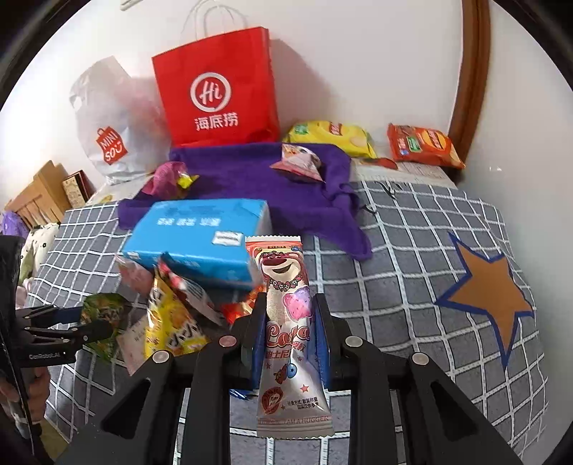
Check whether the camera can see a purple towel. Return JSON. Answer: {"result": true}
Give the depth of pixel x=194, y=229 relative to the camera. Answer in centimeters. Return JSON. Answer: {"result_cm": 19.9}
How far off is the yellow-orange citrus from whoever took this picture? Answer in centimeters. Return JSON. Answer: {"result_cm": null}
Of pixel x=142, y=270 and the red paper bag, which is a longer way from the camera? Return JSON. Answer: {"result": "red paper bag"}
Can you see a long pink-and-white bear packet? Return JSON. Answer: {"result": true}
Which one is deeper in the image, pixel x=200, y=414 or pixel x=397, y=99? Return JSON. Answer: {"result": "pixel x=397, y=99"}
